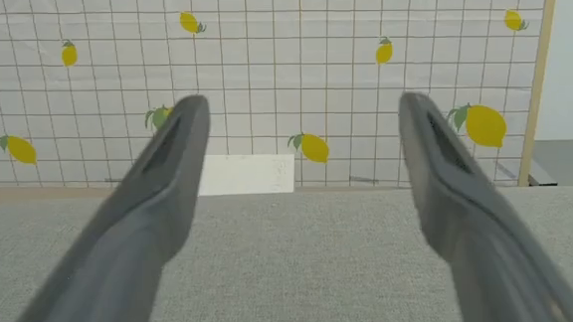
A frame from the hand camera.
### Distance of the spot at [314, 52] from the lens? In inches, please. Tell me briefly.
The spot at [314, 52] sits 36.2 in from the camera.

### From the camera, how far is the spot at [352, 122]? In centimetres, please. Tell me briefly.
The spot at [352, 122] is at a depth of 98.9 cm.

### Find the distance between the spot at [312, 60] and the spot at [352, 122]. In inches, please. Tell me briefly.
The distance separating the spot at [312, 60] and the spot at [352, 122] is roughly 6.1 in.

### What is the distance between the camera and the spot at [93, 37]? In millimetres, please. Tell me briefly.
Looking through the camera, the spot at [93, 37] is about 910 mm away.

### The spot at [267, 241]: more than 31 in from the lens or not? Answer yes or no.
No.

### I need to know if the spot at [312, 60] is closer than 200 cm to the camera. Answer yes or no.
Yes.

